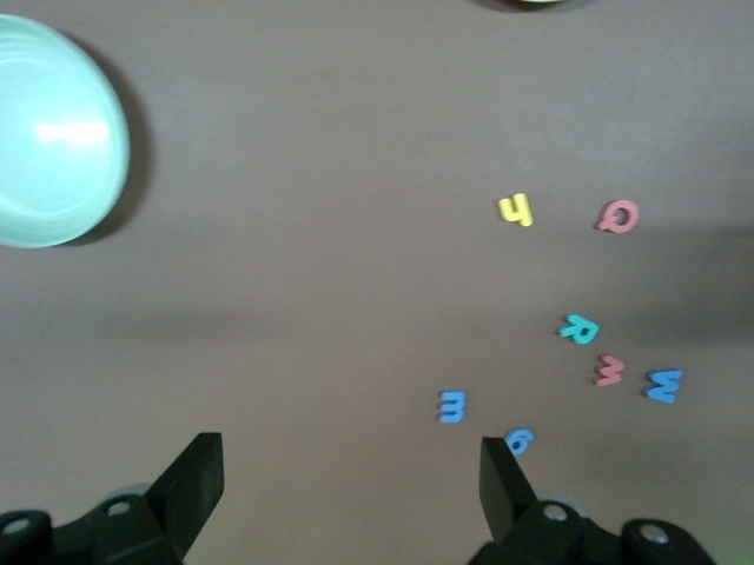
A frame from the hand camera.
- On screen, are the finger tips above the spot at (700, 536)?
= Yes.
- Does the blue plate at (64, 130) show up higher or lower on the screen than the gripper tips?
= Higher.
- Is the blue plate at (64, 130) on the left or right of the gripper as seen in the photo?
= left
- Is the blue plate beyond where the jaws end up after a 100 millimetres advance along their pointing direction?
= Yes.
